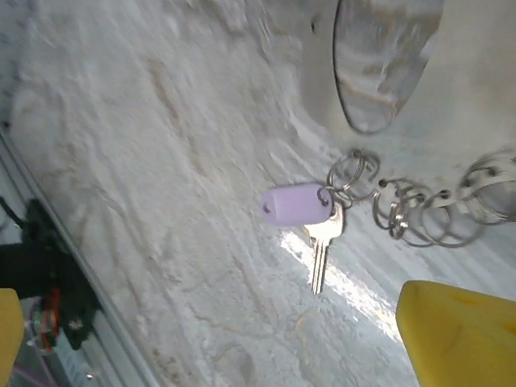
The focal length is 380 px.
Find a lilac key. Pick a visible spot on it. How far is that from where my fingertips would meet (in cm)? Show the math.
Where the fingertips would meet: at (209, 303), depth ≈ 9.3 cm
Lilac key: at (297, 204), depth ≈ 21.8 cm
Forward = object depth − fingertip depth = 21.8 − 9.3 = 12.5 cm
Right of the fingertips ≈ 5.2 cm
Down from the fingertips ≈ -0.9 cm
Straight-line distance = √(forward² + right² + down²) = √(12.5² + 5.2² + (-0.9)²) = 13.6 cm
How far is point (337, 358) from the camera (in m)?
0.198
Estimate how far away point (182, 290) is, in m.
0.287
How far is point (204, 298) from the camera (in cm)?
27.0
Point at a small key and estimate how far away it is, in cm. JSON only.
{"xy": [324, 232], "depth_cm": 20.5}
